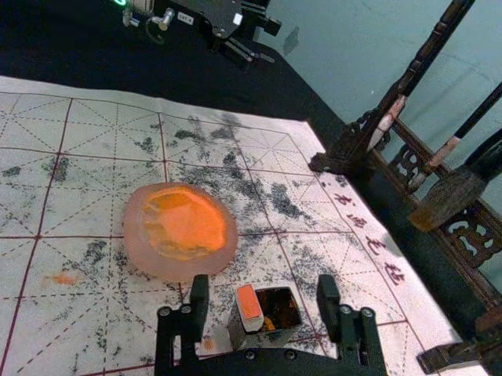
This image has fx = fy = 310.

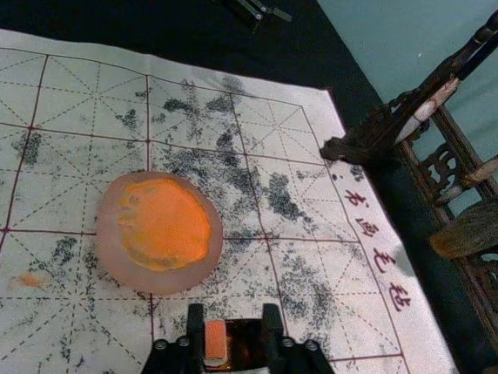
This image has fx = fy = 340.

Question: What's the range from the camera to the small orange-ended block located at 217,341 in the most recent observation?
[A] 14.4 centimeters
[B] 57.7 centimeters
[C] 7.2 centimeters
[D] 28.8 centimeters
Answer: A

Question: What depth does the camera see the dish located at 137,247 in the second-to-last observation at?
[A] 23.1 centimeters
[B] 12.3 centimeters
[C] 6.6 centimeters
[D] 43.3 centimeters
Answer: A

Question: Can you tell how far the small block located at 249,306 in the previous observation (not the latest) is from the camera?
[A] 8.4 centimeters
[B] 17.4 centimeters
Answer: B

